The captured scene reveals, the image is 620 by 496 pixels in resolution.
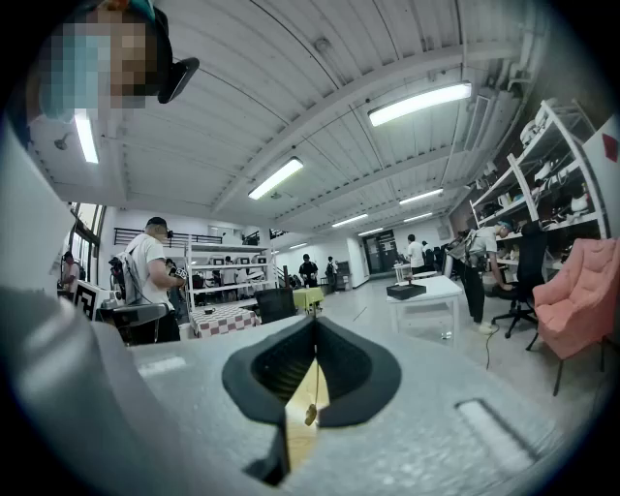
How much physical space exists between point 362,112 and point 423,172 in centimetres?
271.0

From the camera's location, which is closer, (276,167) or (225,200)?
(276,167)

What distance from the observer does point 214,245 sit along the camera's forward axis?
2.742 meters

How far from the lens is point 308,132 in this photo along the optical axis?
1825mm

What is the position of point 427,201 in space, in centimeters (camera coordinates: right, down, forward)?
(417.4, -156.8, 437.4)

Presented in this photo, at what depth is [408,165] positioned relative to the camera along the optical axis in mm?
2564

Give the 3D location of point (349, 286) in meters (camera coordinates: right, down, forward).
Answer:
(1.408, 1.552, 5.343)

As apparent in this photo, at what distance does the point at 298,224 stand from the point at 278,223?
0.984 m

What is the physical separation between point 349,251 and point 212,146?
4.910 m

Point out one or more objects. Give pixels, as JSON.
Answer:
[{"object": "spoon", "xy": [311, 409]}]

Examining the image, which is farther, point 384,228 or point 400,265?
point 384,228

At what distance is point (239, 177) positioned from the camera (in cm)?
237.2

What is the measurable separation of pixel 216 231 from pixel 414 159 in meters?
7.433

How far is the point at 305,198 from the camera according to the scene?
383.2cm

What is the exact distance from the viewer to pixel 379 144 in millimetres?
2164

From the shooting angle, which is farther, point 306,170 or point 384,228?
point 384,228

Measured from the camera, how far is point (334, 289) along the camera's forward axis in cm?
553.8

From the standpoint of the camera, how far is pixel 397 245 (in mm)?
5367
